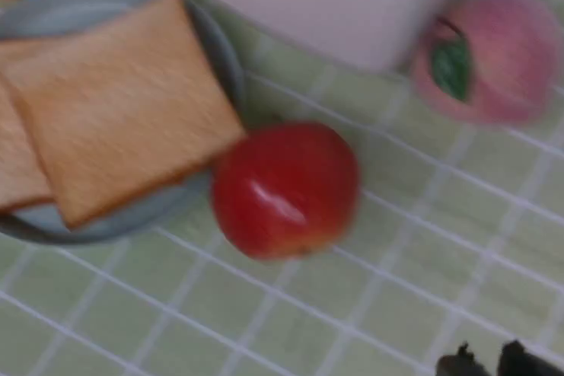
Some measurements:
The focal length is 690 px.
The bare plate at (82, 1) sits 44.8 cm from the camera.
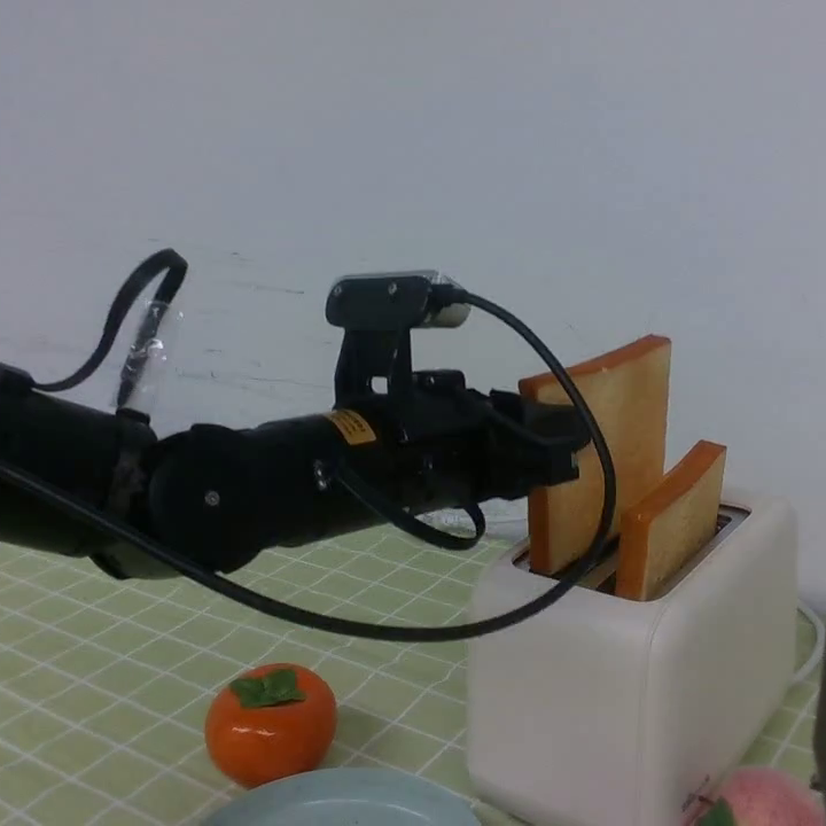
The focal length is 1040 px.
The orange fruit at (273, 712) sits 64.8 cm from the camera.
